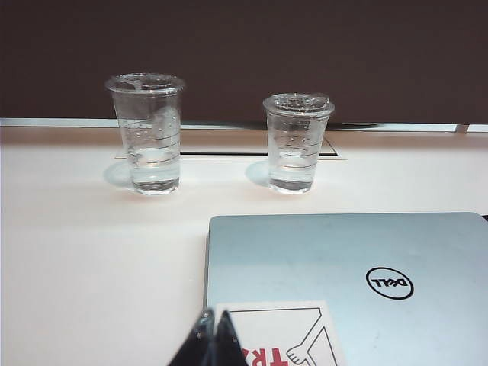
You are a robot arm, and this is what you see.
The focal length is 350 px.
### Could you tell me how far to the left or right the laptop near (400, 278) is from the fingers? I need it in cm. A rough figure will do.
15cm right.

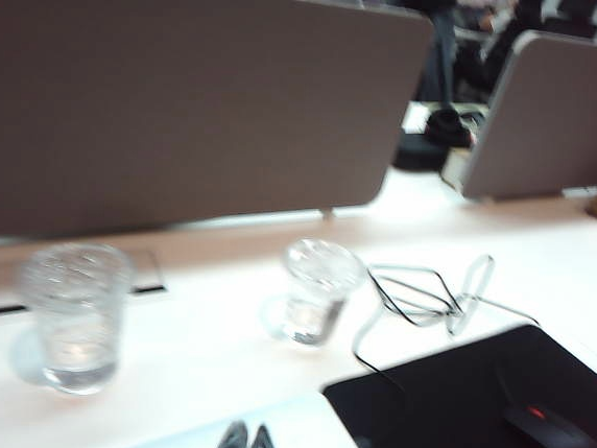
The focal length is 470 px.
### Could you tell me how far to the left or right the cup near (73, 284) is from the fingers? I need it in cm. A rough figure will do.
19cm left.

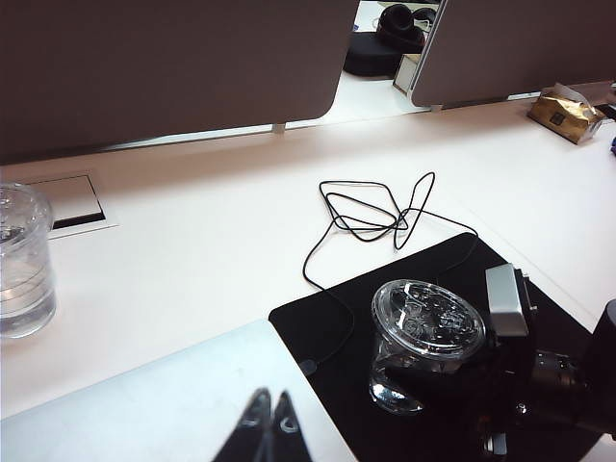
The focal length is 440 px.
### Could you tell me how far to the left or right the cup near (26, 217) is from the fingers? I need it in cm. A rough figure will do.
23cm left.

